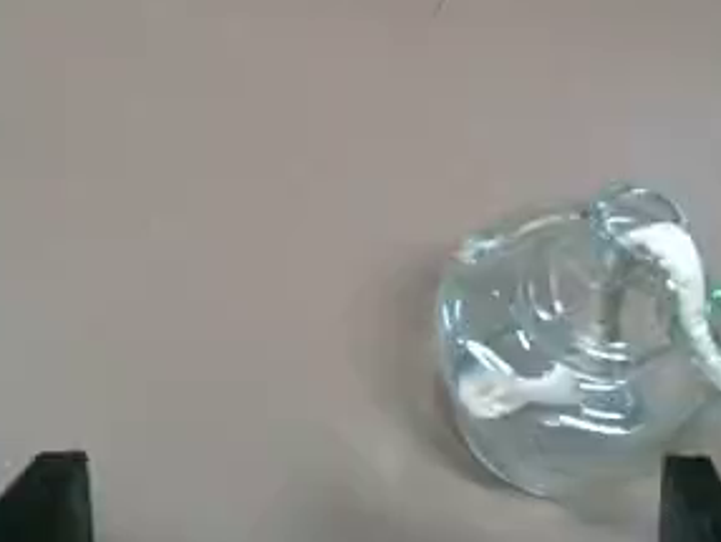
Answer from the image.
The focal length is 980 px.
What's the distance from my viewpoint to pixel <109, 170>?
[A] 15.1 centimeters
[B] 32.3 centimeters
B

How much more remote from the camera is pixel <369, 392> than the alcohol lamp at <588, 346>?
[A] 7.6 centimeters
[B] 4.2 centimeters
B

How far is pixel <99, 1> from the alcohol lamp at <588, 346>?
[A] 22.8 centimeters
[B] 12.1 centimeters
A

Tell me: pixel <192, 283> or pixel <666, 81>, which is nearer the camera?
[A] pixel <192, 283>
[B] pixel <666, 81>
A

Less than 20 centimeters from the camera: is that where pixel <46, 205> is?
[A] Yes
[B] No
B

